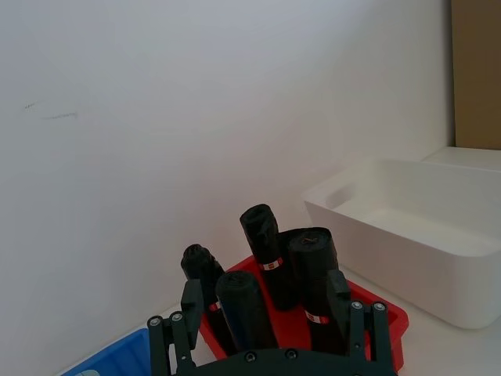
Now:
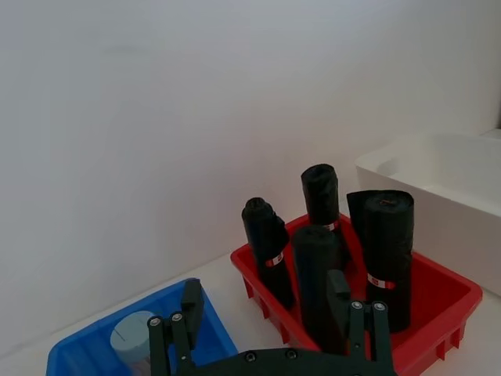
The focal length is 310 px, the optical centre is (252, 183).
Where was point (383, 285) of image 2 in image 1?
[318, 320]
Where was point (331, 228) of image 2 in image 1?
[275, 265]
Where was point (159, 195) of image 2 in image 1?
[112, 247]
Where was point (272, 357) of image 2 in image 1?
on the gripper
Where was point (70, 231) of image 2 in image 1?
[21, 293]
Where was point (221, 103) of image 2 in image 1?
[166, 153]
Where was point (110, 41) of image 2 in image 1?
[50, 110]
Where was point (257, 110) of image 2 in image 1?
[204, 156]
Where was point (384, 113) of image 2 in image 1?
[332, 145]
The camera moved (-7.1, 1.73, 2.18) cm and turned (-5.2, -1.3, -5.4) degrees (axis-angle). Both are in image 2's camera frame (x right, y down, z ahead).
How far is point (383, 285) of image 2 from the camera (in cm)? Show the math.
Same point in image 1: (318, 320)
Lens distortion: small
Without the rotation = (318, 320) rotated by (5.2, 1.3, 5.4) degrees = (311, 294)
Parallax in x = 311 - 383 = -72 px
Pixels from centre = 311 - 252 = 59 px
Depth = (focal length × move right - pixels from centre × move ahead) / parallax = (310 × (-7.1) - 59 × 2.18) / (-72) = (-2201 - 128.62) / (-72) = -2329.62 / (-72) = 32.4 cm
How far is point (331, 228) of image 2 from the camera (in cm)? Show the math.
Same point in image 1: (275, 265)
Lens distortion: small
Without the rotation = (275, 265) rotated by (5.2, 1.3, 5.4) degrees = (275, 238)
Parallax in x = 275 - 331 = -56 px
Pixels from centre = 275 - 252 = 23 px
Depth = (focal length × move right - pixels from centre × move ahead) / parallax = (310 × (-7.1) - 23 × 2.18) / (-56) = (-2201 - 50.14) / (-56) = -2251.14 / (-56) = 40.2 cm
